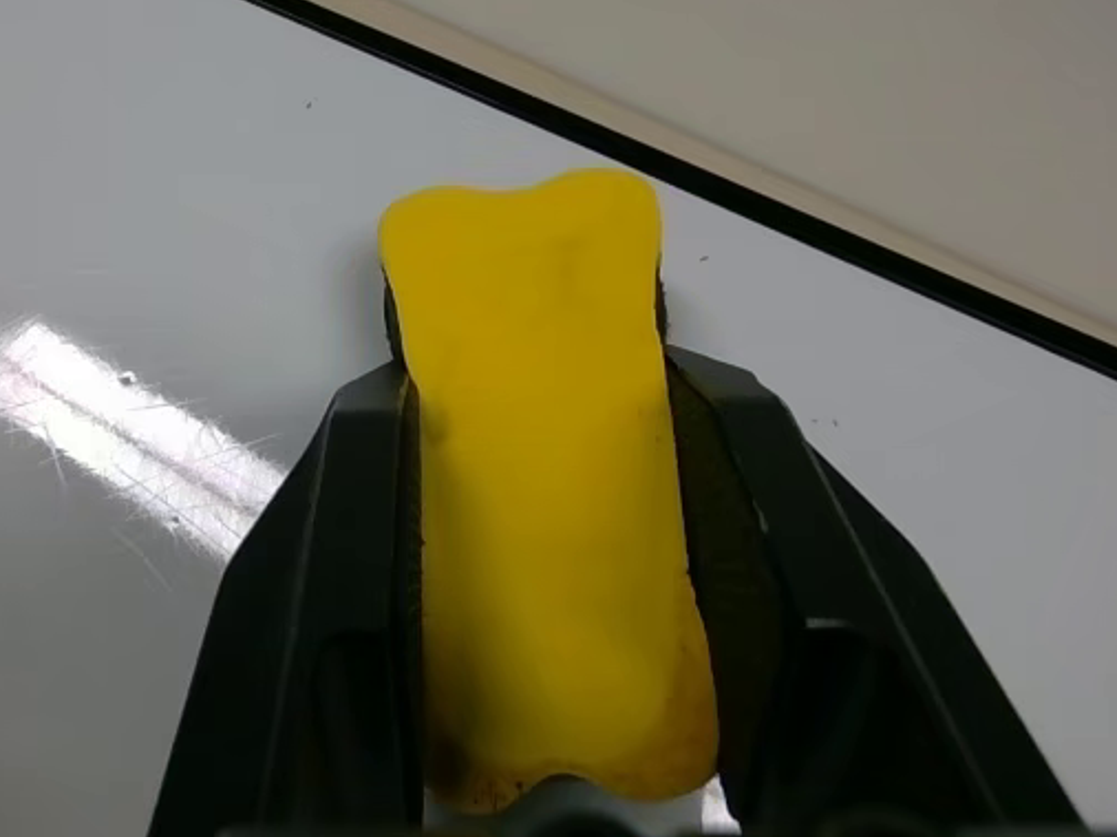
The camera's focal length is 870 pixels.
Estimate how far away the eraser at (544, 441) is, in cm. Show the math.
Real span ~ 6.3 cm
Edges: (519, 187), (578, 774)
Span in the image = sqrt((578 - 519)**2 + (774 - 187)**2) = 590 px
Depth = focal length * real span / span in the image = 870 * 6.3 / 590 = 9.3 cm
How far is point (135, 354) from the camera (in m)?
0.121
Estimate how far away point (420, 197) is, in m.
0.106
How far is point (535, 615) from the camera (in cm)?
8.3
